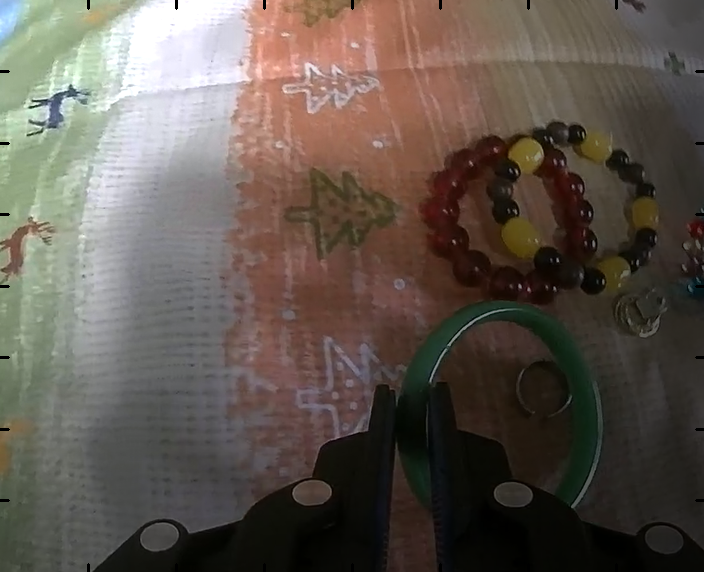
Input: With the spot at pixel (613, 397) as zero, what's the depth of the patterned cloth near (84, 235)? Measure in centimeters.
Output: 2.7 cm
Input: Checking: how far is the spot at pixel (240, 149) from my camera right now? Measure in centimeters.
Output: 19.4 cm
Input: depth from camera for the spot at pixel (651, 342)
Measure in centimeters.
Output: 15.8 cm
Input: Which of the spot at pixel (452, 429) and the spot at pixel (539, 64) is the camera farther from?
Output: The spot at pixel (539, 64)
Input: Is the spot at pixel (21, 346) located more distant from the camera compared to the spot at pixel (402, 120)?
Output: No
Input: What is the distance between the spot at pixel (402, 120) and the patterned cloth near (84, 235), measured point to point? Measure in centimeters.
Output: 14.2 cm
